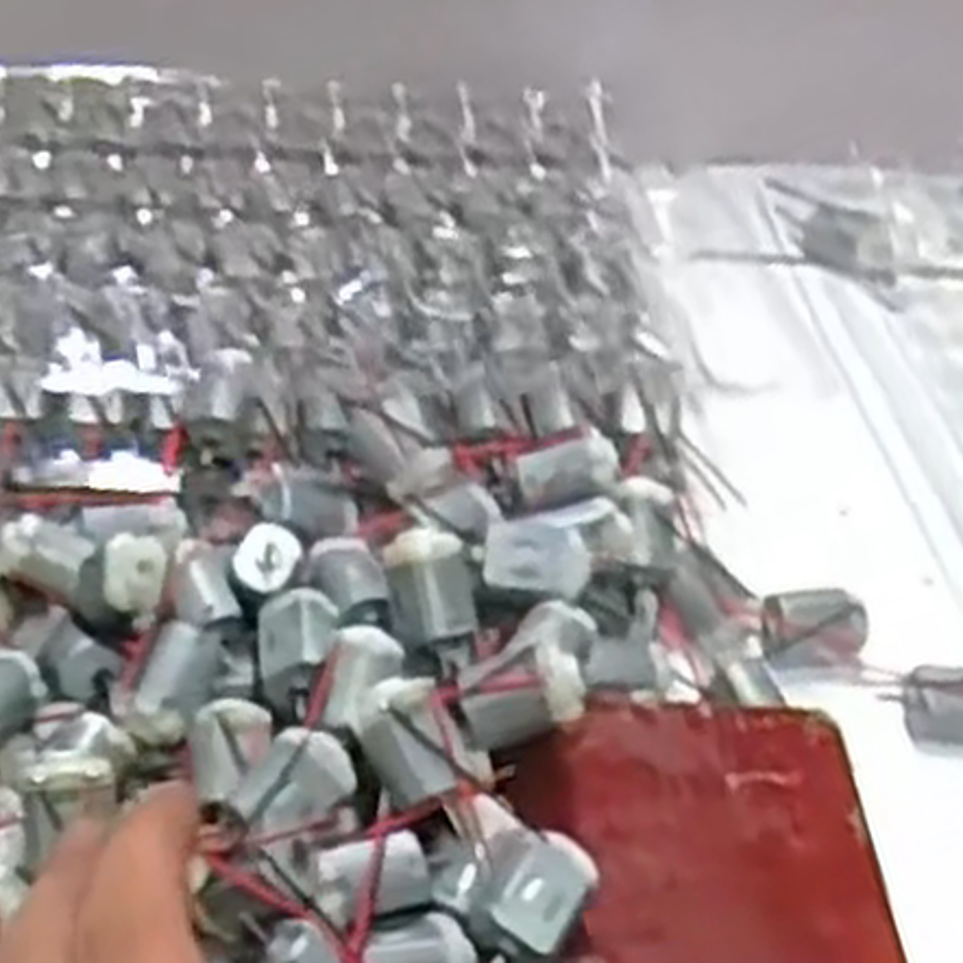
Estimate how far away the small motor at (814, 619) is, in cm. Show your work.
Edge pixels: (759, 623), (869, 623)
True size ≈ 2.9 cm
Size in the image = 869 − 759 = 110 px
Focal length ≈ 1740 px
Distance from the camera = focal length × true size ÷ size in the image = 1740 × 2.9 ÷ 110 = 45.9 cm
